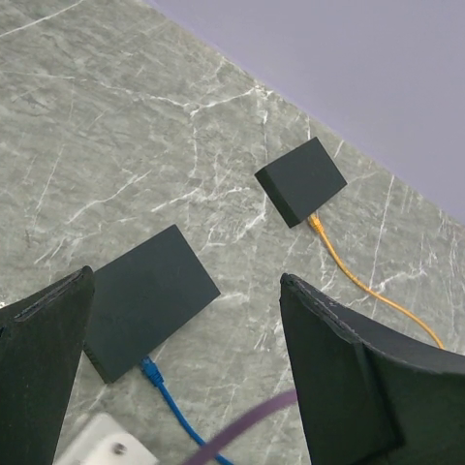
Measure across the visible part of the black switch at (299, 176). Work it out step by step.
Actual span ≈ 9.7 cm
Edges: (285, 155), (319, 207)
Span in pixels = √((319 - 285)² + (207 - 155)²) = 62 px
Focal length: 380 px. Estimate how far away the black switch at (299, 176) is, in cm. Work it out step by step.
Depth = focal length · actual span / span in pixels = 380 · 9.7 / 62 = 59.5 cm
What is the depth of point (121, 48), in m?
0.531
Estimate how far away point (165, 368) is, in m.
0.409
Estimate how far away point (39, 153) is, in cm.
41.9
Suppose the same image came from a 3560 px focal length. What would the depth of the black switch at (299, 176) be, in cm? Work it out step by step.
Depth = focal length · actual span / span in pixels = 3560 · 9.7 / 62 = 557.0 cm
